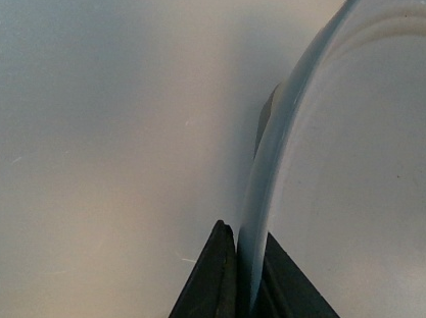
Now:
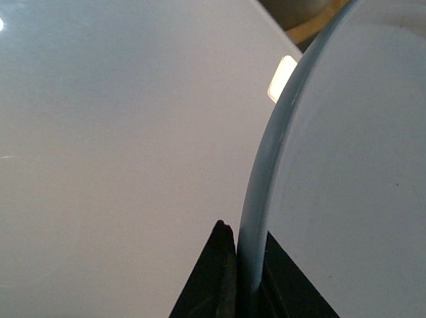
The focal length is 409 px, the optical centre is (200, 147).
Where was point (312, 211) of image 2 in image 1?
moved
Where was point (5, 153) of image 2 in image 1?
out of view
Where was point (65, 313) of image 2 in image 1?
out of view
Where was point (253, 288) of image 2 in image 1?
on the gripper
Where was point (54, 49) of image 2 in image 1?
out of view
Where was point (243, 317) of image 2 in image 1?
on the gripper
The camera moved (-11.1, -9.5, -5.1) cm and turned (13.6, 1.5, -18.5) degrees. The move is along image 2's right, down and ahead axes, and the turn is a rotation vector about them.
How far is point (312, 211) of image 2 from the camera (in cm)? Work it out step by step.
Same point in image 1: it moved, so can't triangulate
Depth by eye ≈ 12.5 cm
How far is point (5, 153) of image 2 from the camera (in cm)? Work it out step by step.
Same point in image 1: out of view, so can't triangulate
Depth by eye ≈ 33.5 cm
